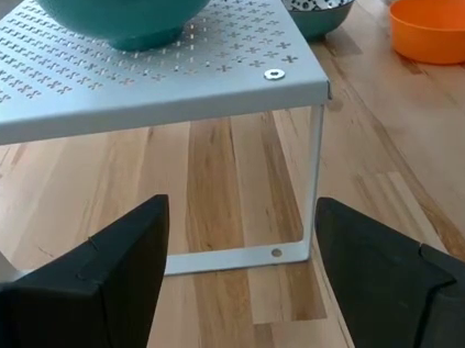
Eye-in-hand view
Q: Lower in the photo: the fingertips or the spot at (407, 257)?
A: In the photo, the spot at (407, 257) appears lower than the fingertips.
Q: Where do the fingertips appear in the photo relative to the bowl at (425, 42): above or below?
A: In the photo, the fingertips are below the bowl at (425, 42).
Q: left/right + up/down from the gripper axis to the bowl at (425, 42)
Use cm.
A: It's 21.9 centimetres right and 3.8 centimetres up.
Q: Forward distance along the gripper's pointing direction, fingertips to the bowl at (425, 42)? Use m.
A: Approximately 0.313 metres.
